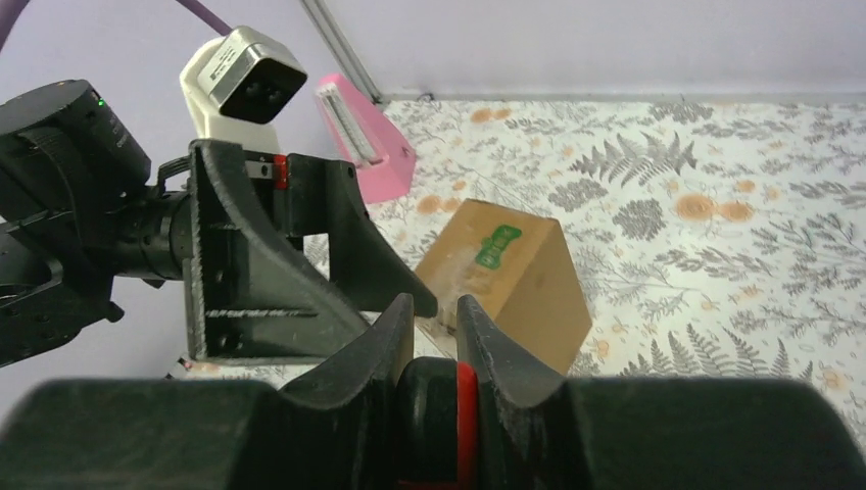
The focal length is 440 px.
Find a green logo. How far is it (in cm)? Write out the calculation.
Pixel: (494, 244)
Edge pixels: (482, 266), (509, 226)
Size in the image = √((509 − 482)² + (266 − 226)²) = 48 px
Real size ≈ 4.1 cm
Depth = focal length × real size / size in the image = 440 × 4.1 / 48 = 37.6 cm
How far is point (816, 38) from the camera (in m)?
0.497
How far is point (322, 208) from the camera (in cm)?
28.8
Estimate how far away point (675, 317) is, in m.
0.444
